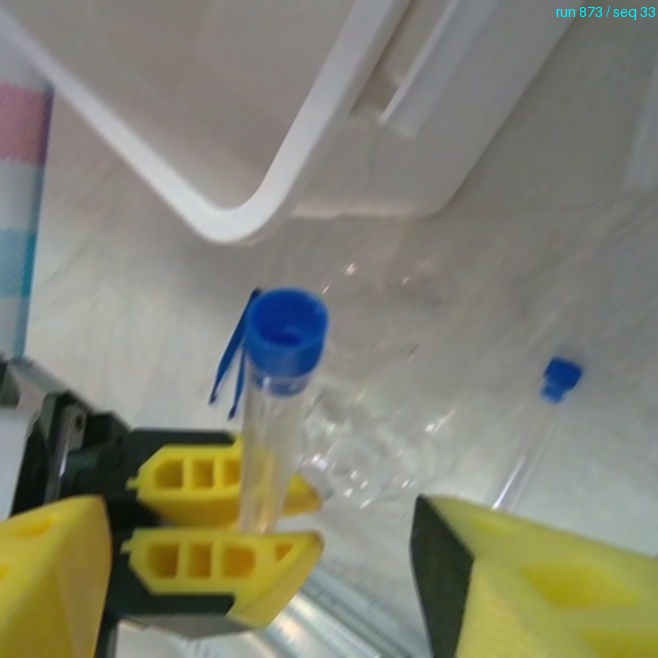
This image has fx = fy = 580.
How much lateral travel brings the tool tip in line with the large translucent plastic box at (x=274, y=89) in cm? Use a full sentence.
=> The left/right gap between the gripper fingers and the large translucent plastic box at (x=274, y=89) measures 1.4 cm right.
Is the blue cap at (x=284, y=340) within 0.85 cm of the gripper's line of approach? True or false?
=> False
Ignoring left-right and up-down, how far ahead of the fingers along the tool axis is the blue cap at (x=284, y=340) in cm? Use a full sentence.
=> The fingertips would draw level with the blue cap at (x=284, y=340) after a forward move of 2.9 cm.
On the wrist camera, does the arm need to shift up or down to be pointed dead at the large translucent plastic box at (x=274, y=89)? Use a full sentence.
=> As shown by the wrist cam, the gripper reaches the large translucent plastic box at (x=274, y=89) in aim by moving up.
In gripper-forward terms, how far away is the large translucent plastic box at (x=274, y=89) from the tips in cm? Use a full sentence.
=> The forward offset of the large translucent plastic box at (x=274, y=89) from the gripper's fingertips along the approach axis is 39.0 cm.
